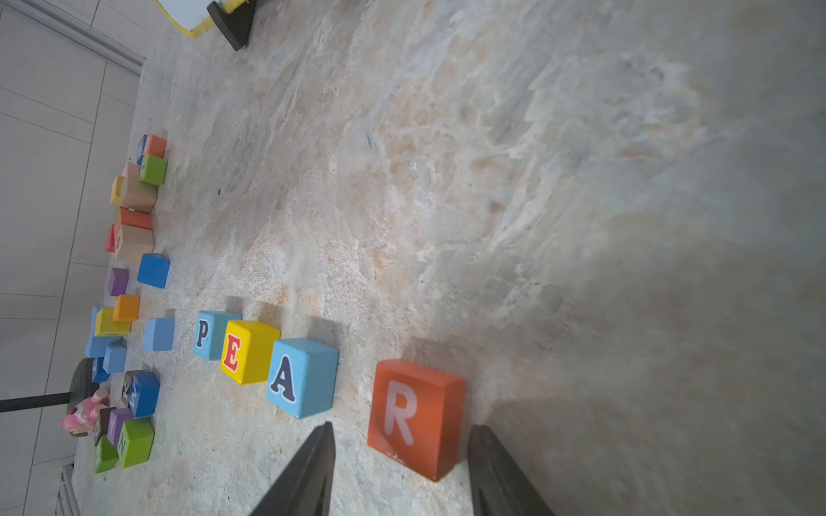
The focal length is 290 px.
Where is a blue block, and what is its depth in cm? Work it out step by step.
Position in the image: (305, 360)
Endpoints: (269, 373), (334, 383)
Size in pixels = √((334 - 269)² + (383 - 373)²) = 66 px
Physical size ≈ 3.3 cm
Distance = focal length · physical size / size in pixels = 290 · 3.3 / 66 = 14.5 cm
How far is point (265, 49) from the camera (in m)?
0.24
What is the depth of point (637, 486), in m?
0.07
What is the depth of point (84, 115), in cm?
55.6
